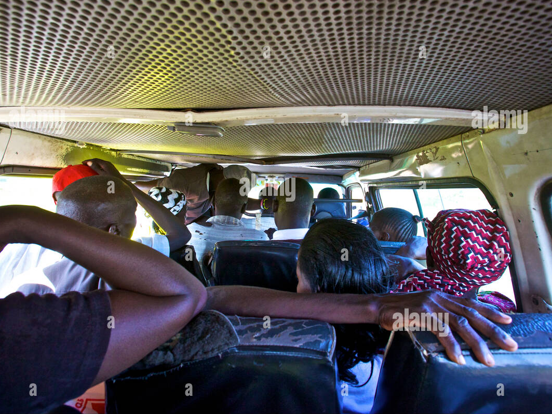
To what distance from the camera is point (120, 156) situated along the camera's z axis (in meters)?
3.81

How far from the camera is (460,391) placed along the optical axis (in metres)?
0.80

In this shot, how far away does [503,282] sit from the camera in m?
2.31

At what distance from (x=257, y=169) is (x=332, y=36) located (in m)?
4.29

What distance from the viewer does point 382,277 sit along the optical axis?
150 cm

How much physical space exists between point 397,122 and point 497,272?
106 cm

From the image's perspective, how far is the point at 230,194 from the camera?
13.1ft

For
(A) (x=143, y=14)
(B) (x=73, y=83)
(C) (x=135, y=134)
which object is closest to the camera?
(A) (x=143, y=14)

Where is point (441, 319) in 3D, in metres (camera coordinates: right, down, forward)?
(0.47, 0.32, 0.90)

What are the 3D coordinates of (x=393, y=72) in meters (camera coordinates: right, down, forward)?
(0.51, -0.58, 1.37)

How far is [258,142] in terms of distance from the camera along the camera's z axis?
9.94 ft

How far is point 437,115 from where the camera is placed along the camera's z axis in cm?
186

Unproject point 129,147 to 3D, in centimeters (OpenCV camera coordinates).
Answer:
(-162, -66, 341)

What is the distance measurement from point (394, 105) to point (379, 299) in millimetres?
1182

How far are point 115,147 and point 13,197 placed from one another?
42.7 inches

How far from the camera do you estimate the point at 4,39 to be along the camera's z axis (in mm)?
1055

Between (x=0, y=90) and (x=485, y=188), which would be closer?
(x=0, y=90)

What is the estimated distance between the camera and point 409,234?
3.27 meters

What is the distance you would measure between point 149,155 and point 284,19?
3.53 meters

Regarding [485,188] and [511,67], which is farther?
[485,188]

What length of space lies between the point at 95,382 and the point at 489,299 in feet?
6.99

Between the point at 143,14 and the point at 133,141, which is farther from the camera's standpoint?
the point at 133,141

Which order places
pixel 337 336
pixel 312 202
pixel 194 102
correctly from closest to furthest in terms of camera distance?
1. pixel 337 336
2. pixel 194 102
3. pixel 312 202
